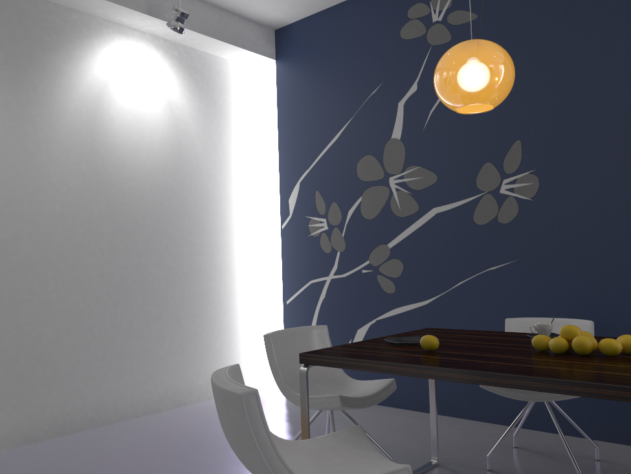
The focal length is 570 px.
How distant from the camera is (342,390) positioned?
3.24 meters

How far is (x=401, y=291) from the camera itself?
183 inches

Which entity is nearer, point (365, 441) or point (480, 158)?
point (365, 441)

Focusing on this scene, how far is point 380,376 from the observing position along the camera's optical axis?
4.75 meters

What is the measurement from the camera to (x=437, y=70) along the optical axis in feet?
8.49

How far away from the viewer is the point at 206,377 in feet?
16.9

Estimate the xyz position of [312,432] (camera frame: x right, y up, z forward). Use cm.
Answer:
(-2, -138, 403)

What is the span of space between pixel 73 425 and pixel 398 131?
336cm

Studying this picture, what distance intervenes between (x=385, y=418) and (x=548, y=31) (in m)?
2.99

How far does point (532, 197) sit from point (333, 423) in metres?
2.08

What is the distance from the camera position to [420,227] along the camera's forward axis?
4533 millimetres

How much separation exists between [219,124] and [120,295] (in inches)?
73.9

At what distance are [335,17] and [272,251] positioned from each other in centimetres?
231

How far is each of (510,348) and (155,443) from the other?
8.39 feet

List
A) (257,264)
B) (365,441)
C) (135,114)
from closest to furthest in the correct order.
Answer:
(365,441) → (135,114) → (257,264)

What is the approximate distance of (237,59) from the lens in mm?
5574

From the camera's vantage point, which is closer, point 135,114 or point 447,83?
point 447,83

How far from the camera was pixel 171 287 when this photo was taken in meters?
4.92

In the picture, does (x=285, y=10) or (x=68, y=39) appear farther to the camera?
(x=285, y=10)

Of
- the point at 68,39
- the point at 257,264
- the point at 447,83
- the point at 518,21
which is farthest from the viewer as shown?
the point at 257,264

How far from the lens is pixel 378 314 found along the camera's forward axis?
4.78m

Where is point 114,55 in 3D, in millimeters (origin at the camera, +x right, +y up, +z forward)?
(-1625, 1470, 4646)

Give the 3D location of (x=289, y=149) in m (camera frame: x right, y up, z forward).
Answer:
(-0.25, 0.83, 5.49)
